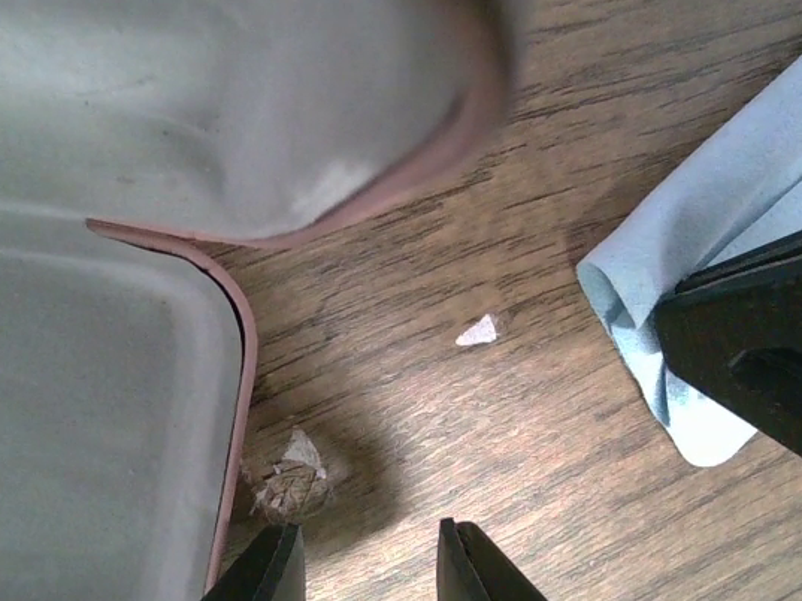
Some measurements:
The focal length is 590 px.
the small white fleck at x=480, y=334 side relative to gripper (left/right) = right
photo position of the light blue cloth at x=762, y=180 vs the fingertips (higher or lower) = higher
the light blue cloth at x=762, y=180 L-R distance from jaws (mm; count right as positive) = 73
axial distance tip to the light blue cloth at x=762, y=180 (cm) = 3.9
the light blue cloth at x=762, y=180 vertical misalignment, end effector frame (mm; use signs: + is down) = -54
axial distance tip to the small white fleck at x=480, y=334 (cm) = 2.4
